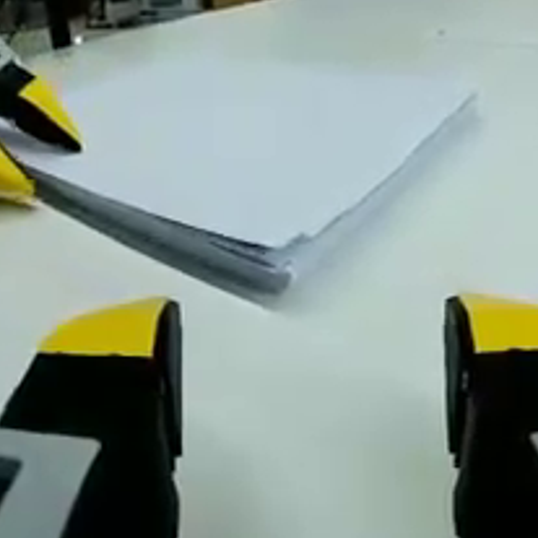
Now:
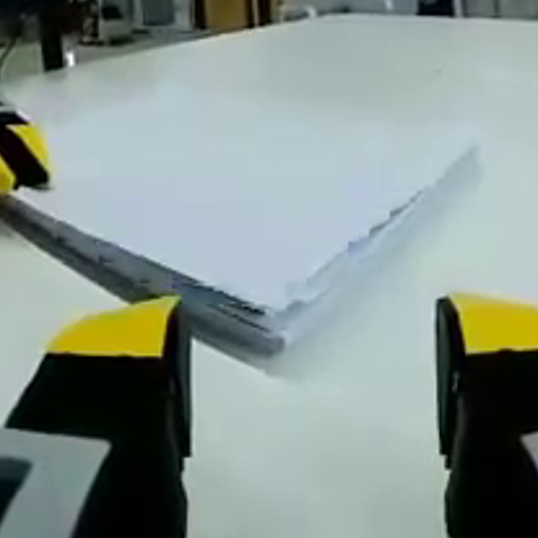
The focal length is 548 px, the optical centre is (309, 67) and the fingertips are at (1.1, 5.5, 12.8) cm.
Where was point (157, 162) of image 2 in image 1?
[164, 123]
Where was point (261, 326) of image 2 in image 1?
[264, 261]
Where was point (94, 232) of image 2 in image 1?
[103, 192]
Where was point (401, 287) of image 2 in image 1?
[403, 229]
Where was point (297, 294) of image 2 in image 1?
[301, 232]
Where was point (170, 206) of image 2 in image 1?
[177, 161]
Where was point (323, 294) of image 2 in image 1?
[327, 230]
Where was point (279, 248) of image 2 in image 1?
[282, 193]
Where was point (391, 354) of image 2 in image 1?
[392, 299]
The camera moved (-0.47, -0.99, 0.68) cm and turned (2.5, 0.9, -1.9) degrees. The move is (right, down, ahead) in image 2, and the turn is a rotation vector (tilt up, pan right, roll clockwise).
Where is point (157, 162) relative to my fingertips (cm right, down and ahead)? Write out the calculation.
Same point in image 1: (164, 123)
Lens distortion: too large to triangulate
Estimated depth ≈ 33.1 cm
Right of the camera ≈ -9.5 cm
Down from the camera ≈ 6.0 cm
From the fingertips = (right, down, depth) - fingertips = (-9.5, 6.0, 33.1) - (1.1, 5.5, 12.8) = (-10.6, 0.5, 20.3) cm
Would closing now pinch that exact spot? no
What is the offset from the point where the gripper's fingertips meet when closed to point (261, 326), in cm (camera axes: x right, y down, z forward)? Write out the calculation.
Same point in image 1: (264, 261)
Lens distortion: too large to triangulate
Estimated depth ≈ 17.0 cm
Right of the camera ≈ -1.6 cm
Down from the camera ≈ 8.7 cm
From the fingertips = (right, down, depth) - fingertips = (-1.6, 8.7, 17.0) - (1.1, 5.5, 12.8) = (-2.7, 3.2, 4.2) cm
Would closing now pinch that exact spot? no
